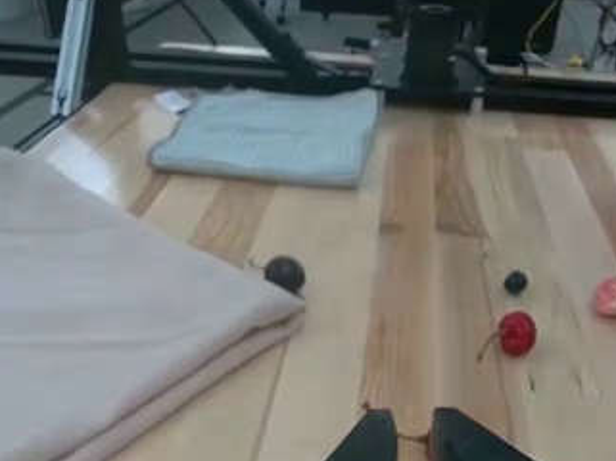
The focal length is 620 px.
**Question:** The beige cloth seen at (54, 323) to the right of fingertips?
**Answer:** No

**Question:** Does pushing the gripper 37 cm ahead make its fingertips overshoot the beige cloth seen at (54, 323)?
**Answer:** Yes

